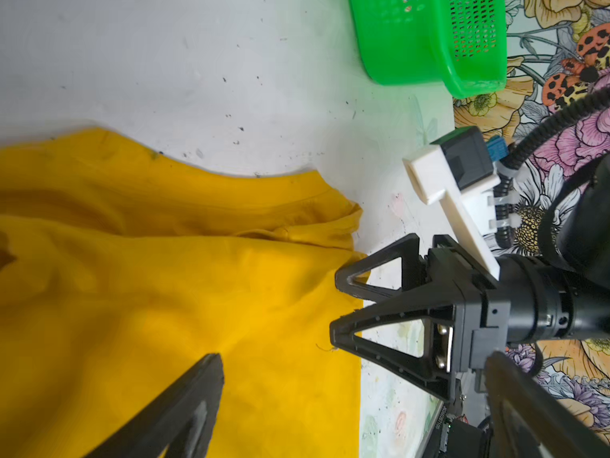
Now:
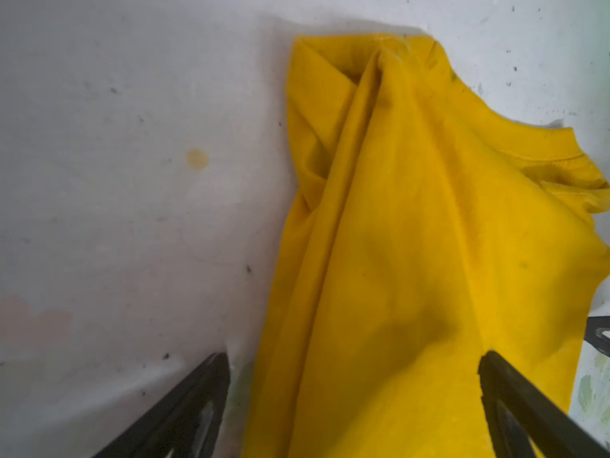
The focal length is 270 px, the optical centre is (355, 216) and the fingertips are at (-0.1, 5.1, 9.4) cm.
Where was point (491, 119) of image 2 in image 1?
[215, 183]
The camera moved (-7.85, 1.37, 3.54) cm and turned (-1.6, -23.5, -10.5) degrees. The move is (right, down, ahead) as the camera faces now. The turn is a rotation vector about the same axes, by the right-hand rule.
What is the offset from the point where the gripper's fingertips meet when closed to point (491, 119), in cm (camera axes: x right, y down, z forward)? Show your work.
Match in image 1: (215, 183)
Lens distortion: small
With the camera's turn undone = (215, 183) rotated by (1.6, 23.5, 10.5) degrees = (344, 166)
Disparity in x = 344 - 491 = -147 px
Pixels from centre = 344 - 355 = -11 px
Depth = (focal length * move right - pixels from centre * move ahead) / disparity = (270 * (-7.85) - (-11) * 3.54) / (-147) = (-2119.5 - (-38.94)) / (-147) = -2080.56 / (-147) = 14.2 cm
Right of the camera: about 7.2 cm
Down from the camera: about -4.7 cm
Offset = (right, down, depth) - fingertips = (7.2, -4.7, 14.2) - (-0.1, 5.1, 9.4) = (7.3, -9.8, 4.8) cm
If I closed now, would that point be between the fingertips? no
